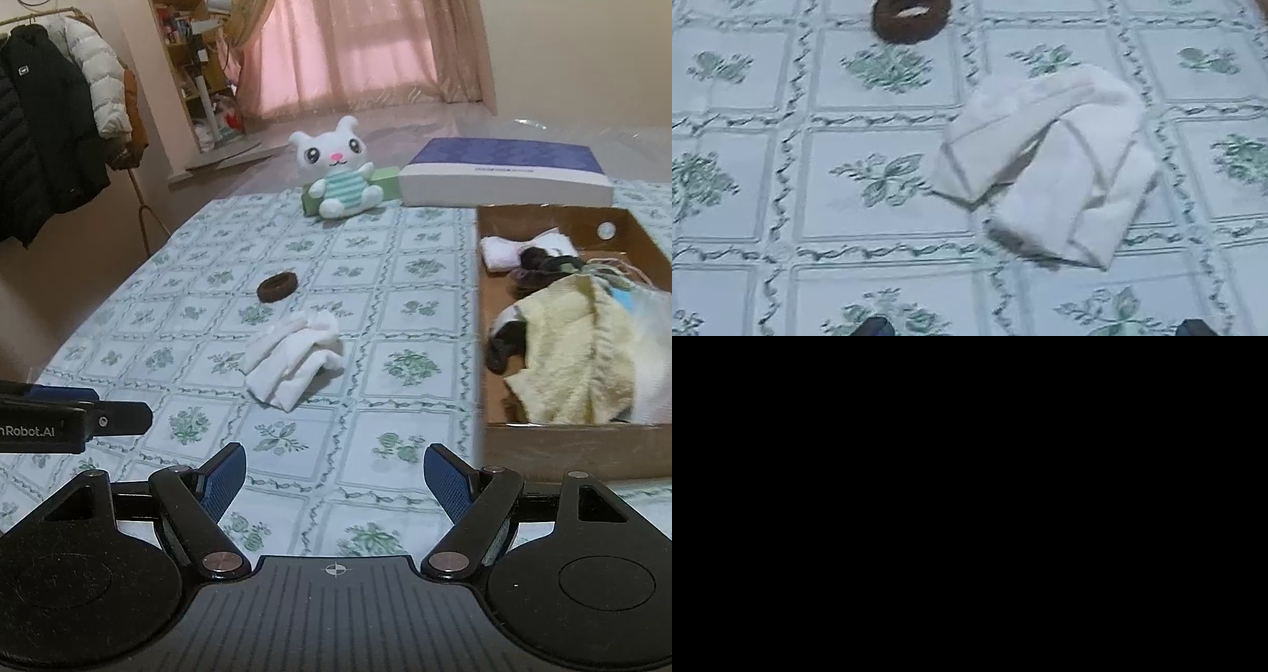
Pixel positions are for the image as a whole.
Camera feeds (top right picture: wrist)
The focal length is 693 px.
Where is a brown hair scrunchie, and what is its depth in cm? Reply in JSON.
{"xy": [911, 9], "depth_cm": 41.1}
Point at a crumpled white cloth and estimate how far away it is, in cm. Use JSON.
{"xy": [1050, 164], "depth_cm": 31.6}
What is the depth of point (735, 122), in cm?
34.8
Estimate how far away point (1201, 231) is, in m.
0.335
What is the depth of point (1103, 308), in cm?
30.0
